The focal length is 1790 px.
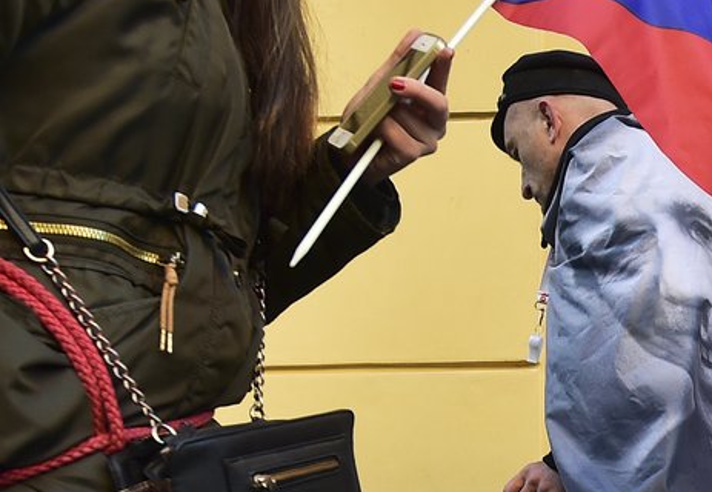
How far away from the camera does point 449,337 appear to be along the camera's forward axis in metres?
4.51

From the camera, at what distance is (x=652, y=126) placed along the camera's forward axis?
105 inches

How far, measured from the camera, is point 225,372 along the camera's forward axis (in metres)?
1.77

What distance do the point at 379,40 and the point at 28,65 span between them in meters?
3.04

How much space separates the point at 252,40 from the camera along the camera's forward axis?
1992 millimetres

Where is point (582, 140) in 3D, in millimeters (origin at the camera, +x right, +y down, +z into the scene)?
(447, -208, 3535)

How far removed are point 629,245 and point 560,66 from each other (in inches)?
24.9

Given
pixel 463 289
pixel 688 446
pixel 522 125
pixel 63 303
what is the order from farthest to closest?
pixel 463 289
pixel 522 125
pixel 688 446
pixel 63 303

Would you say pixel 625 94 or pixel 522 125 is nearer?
pixel 625 94

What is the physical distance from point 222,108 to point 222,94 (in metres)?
0.01

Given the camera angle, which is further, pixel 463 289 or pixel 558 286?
pixel 463 289

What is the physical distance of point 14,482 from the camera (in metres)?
1.56

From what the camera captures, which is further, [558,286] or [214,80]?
[558,286]

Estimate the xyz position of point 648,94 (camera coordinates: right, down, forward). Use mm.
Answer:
(439, -228, 2685)

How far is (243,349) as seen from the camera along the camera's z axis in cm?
180

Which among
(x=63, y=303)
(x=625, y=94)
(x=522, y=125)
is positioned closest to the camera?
(x=63, y=303)

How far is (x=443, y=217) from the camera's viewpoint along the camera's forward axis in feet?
14.9

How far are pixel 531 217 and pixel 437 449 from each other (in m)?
0.63

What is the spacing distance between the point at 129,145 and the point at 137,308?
151 mm

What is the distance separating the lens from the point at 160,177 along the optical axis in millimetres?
1703

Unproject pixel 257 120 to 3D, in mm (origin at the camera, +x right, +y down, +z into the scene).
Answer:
(-107, -136, 1965)

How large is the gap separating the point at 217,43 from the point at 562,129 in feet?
6.79

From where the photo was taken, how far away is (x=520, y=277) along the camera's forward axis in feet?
14.8
